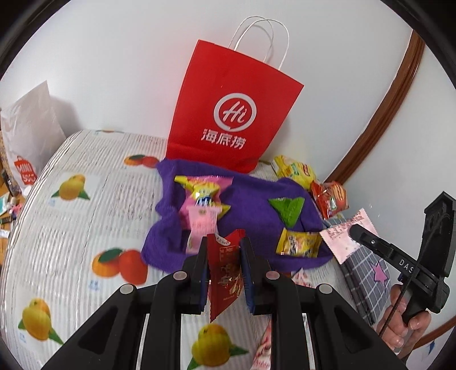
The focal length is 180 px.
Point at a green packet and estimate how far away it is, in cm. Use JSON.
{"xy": [288, 208], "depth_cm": 35.4}
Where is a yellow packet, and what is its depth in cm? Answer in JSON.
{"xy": [298, 243], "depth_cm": 29.7}
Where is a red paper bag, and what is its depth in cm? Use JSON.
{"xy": [231, 111], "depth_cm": 30.8}
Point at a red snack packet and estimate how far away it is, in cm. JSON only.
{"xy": [225, 273], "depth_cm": 10.3}
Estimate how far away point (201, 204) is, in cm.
26.1
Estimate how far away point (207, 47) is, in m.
0.206
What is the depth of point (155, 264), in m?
0.212
